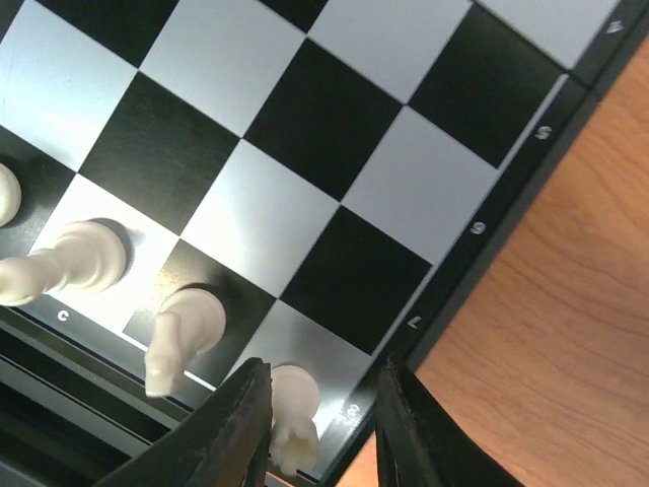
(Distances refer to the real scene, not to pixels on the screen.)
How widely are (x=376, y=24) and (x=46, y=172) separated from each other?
9.5cm

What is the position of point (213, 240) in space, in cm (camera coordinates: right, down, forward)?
(-3.0, -0.1, 10.8)

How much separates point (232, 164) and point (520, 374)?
0.12 meters

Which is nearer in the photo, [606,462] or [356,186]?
[356,186]

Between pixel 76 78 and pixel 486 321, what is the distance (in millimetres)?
139

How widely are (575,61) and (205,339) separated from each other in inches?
4.86

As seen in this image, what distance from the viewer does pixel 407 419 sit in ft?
0.24

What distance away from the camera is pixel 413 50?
10.5 cm

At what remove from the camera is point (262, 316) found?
0.11m

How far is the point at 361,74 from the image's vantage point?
0.10 m

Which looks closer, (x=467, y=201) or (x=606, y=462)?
(x=467, y=201)

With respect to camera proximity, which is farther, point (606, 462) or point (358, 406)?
point (606, 462)

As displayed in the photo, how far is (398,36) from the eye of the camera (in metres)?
0.10

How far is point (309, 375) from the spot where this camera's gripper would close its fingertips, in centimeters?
1.8

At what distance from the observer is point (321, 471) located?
11.9 centimetres

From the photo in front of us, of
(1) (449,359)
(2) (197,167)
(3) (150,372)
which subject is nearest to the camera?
(3) (150,372)

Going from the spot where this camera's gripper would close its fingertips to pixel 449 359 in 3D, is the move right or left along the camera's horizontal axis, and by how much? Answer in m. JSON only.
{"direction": "right", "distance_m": 0.041}

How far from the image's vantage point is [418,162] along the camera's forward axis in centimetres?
10.8

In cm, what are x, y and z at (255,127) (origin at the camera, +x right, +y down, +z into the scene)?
(-1.9, -3.1, 10.5)

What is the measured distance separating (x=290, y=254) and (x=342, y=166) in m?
0.03

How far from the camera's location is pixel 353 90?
0.345ft

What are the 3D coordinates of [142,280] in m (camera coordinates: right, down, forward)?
(-0.050, 0.010, 0.108)

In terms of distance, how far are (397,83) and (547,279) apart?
0.08m

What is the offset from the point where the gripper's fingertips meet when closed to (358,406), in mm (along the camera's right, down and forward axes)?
(9, 14, 20)

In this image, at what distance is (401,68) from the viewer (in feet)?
0.34

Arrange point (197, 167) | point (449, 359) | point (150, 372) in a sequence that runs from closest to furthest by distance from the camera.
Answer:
point (150, 372), point (197, 167), point (449, 359)

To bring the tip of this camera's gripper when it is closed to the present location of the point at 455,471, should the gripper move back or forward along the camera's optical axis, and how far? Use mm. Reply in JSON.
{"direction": "back", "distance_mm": 44}
